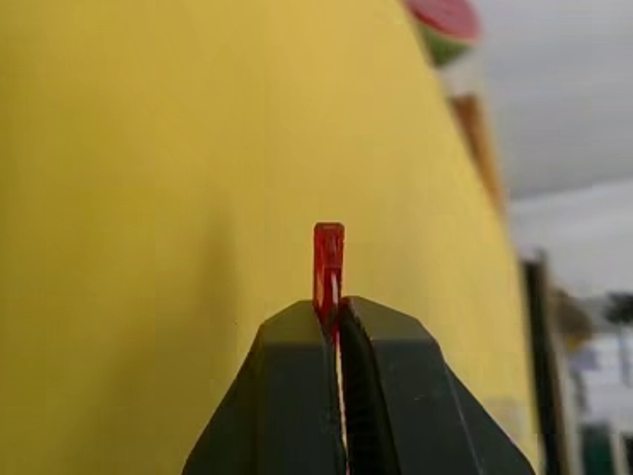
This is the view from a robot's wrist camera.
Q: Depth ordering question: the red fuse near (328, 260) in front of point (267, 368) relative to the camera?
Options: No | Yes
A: No
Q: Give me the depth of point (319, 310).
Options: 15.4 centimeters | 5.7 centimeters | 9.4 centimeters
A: 9.4 centimeters
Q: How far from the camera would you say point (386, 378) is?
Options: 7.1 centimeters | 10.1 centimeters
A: 7.1 centimeters
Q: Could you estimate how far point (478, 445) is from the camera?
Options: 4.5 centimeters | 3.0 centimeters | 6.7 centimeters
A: 6.7 centimeters
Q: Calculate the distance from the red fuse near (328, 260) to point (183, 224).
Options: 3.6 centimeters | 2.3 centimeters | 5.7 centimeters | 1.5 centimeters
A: 3.6 centimeters
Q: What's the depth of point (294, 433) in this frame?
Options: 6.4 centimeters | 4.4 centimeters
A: 6.4 centimeters
